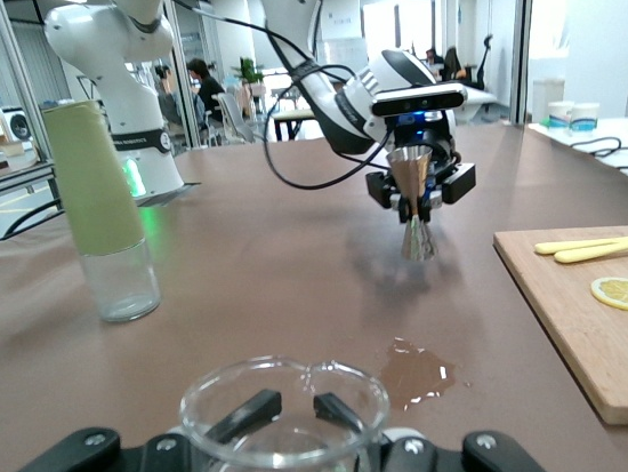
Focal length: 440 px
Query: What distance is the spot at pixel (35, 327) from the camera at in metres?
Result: ~0.513 metres
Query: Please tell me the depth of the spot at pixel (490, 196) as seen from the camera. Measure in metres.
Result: ~0.792 metres
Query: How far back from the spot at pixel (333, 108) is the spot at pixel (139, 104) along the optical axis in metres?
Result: ~0.361 metres
